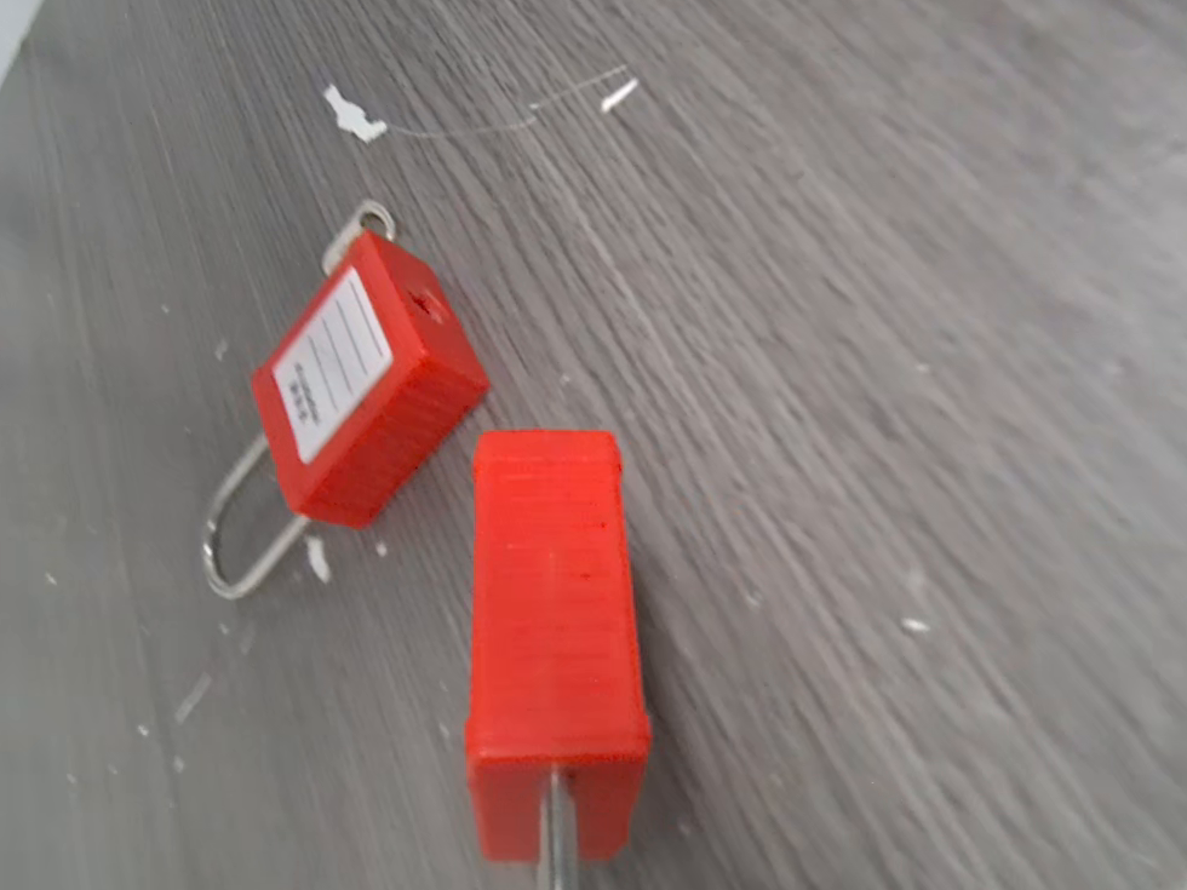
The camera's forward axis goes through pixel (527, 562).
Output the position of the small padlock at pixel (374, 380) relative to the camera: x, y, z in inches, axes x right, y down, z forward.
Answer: [-1.4, -1.1, 6.3]
